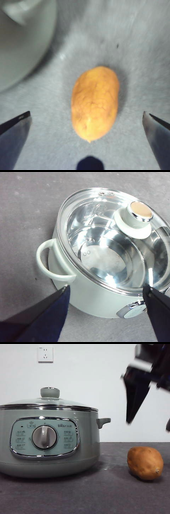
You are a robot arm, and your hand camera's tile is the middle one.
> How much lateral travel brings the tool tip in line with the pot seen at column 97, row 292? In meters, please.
Estimate: 0.014 m left.
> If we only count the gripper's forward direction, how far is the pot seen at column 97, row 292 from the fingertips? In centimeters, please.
8.9 cm.
